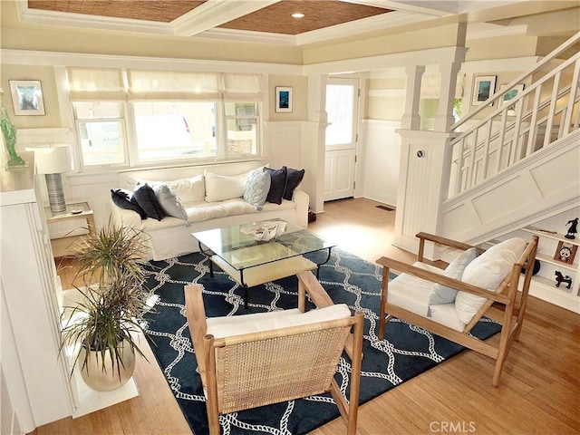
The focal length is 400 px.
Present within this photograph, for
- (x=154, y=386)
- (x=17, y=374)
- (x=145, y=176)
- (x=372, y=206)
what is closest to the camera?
(x=17, y=374)

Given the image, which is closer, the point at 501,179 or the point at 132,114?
the point at 501,179

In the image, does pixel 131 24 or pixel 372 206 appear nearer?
pixel 131 24

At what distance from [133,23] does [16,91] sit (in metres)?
1.35

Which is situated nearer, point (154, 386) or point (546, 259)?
point (154, 386)

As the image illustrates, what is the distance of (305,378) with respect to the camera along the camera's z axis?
1.91 metres

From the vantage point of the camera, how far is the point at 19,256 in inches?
74.7

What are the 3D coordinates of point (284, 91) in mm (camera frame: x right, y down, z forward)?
(-83, -1791, 5719)

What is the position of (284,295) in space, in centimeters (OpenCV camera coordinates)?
(-5, 69, 357)

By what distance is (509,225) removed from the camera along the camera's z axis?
3627 mm

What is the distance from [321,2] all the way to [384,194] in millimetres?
3983

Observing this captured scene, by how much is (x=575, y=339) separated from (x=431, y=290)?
120 centimetres

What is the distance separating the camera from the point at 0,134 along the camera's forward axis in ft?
8.26

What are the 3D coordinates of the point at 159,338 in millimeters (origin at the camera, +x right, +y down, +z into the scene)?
(-948, 882, 2943)

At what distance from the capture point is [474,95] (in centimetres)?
491

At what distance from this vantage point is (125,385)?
247 centimetres

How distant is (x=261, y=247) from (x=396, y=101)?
3749mm

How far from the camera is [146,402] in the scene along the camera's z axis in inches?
92.4

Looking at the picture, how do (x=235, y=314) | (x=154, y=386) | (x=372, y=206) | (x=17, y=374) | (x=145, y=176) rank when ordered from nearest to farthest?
(x=17, y=374)
(x=154, y=386)
(x=235, y=314)
(x=145, y=176)
(x=372, y=206)

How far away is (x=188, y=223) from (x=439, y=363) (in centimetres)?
282

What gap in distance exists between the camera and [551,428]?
2.17 m

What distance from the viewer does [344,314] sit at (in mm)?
1797

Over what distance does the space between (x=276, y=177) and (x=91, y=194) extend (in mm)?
2148
